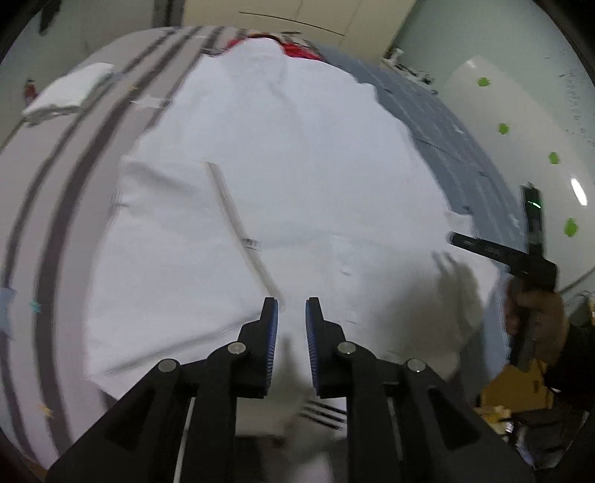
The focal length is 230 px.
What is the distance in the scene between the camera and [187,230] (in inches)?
9.07

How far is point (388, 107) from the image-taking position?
0.582m

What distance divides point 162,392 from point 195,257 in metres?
0.183

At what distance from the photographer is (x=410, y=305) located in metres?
0.271

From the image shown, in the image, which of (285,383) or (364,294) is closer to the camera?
(285,383)

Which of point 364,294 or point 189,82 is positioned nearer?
point 364,294

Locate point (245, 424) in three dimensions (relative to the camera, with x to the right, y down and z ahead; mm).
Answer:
(-43, 169, 164)

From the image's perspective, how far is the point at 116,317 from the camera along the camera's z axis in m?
0.169

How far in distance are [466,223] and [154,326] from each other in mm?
591

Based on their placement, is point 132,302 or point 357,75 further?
point 357,75

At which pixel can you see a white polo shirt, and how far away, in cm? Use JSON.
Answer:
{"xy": [297, 167], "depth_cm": 31.9}

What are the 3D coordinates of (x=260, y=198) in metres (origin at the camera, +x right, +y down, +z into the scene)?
(-0.038, -0.056, 0.275)

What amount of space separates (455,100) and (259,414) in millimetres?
1867

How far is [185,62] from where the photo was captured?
0.424 metres

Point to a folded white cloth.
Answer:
(70, 93)

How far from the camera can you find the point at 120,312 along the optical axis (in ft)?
0.567

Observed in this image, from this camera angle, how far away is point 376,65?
91.8cm

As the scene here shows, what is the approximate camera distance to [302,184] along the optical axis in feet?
1.002

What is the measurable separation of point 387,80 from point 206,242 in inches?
43.18
